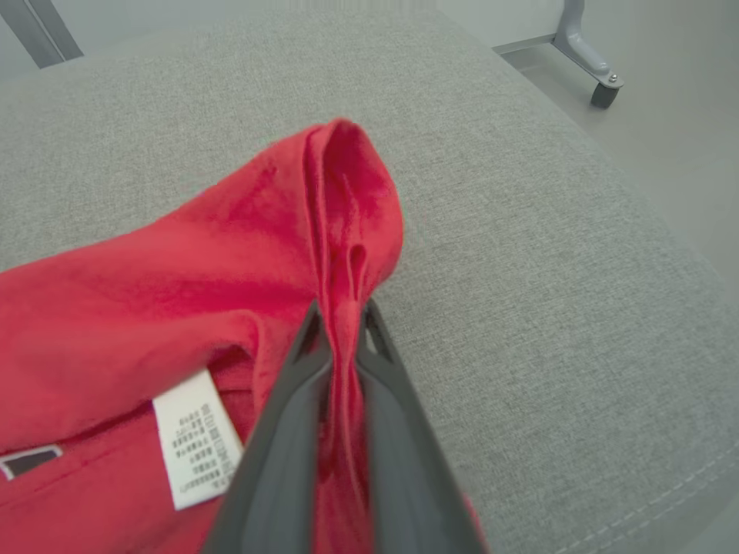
The estimated depth of the point at <561, 476> from the camera is 14.3 cm.
The range from the camera to the red jersey at <142, 307> is 15.1 cm.
Relative to the camera, the point at <499, 229> sits at a depth of 19.9 cm.
Looking at the point at <404, 35> and the point at <450, 399>, what sits nearer the lens is the point at <450, 399>.
Between the point at <235, 28> and the point at <98, 215>, the one more in the foreground is the point at <98, 215>.
The point at <519, 275> is at a depth of 18.5 cm.
The estimated distance from the red jersey at <142, 307> to the point at <519, 275> is 16.9 cm.
